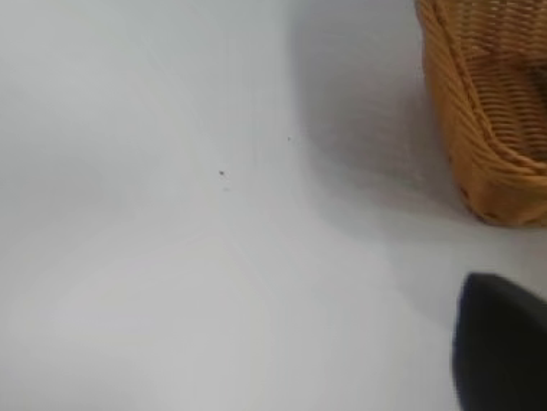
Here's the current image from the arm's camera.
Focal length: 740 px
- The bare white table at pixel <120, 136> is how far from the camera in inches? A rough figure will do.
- 18 inches
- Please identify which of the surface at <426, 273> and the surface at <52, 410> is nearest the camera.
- the surface at <52, 410>
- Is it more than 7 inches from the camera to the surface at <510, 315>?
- nope
